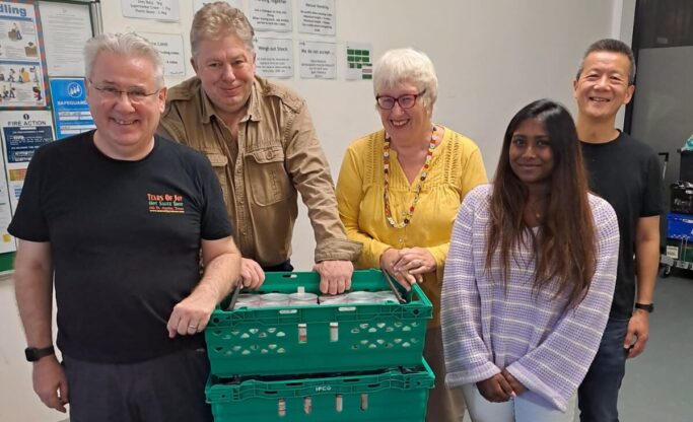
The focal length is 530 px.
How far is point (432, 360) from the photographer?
69.8 inches

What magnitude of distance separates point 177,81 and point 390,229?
1.41 m

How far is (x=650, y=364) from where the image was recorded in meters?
3.15

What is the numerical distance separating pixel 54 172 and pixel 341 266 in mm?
720

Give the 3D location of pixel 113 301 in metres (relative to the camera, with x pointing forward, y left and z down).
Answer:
(1.21, 0.54, 0.21)

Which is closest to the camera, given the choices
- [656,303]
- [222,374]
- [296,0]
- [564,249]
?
[222,374]

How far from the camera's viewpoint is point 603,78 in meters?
1.67

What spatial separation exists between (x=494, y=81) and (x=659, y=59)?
7.02ft

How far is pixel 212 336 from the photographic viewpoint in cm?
112

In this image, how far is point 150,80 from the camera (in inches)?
48.3

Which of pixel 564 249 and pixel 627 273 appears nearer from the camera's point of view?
pixel 564 249

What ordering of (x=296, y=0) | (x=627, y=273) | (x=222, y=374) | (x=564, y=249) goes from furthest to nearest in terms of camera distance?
1. (x=296, y=0)
2. (x=627, y=273)
3. (x=564, y=249)
4. (x=222, y=374)

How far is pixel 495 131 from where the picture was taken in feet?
13.6

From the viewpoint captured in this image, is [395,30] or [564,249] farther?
[395,30]

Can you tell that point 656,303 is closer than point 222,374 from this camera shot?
No

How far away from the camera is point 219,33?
1.41 m

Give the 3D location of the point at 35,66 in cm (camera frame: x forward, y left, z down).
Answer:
(205, 120, -56)

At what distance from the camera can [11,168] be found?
206 centimetres

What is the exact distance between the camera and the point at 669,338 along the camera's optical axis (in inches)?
138

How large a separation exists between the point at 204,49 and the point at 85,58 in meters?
0.32

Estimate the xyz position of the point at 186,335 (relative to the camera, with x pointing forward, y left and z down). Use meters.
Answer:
(1.27, 0.38, 0.30)

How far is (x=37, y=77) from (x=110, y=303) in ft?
4.25

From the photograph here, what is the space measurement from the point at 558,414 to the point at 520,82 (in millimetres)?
3383
